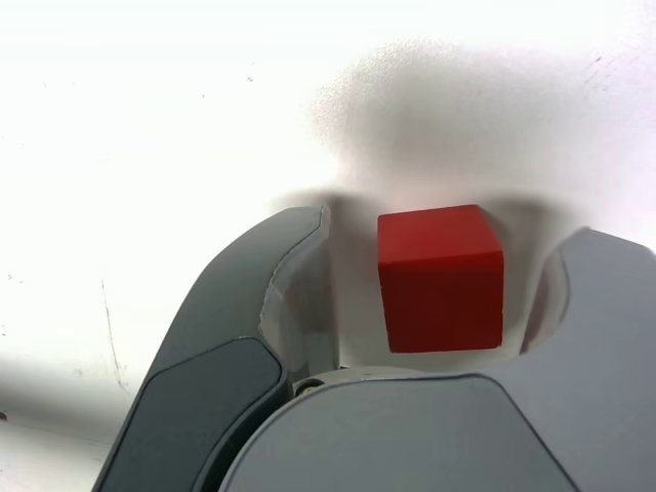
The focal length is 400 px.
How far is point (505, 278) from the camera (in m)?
0.173
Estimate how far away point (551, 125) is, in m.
0.144
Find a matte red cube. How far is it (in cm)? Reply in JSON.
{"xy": [441, 255], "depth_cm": 12.3}
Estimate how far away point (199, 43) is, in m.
0.144
